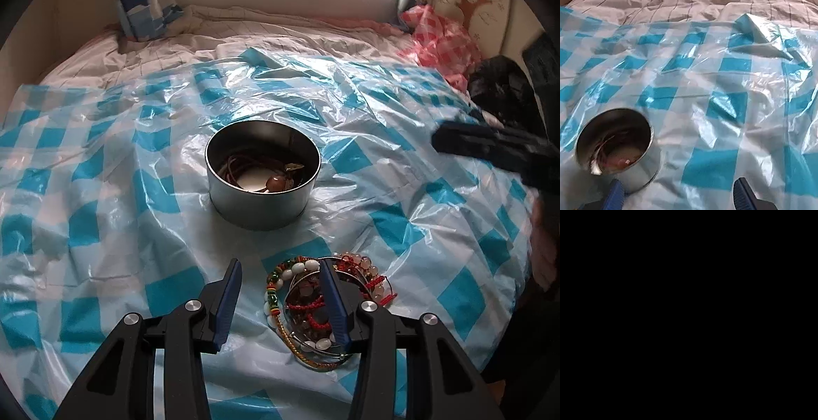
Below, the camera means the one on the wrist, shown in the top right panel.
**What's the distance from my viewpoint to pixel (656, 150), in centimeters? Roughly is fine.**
25 centimetres

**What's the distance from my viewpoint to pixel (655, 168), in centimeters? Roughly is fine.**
24 centimetres

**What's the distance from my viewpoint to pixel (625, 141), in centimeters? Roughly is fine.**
28 centimetres

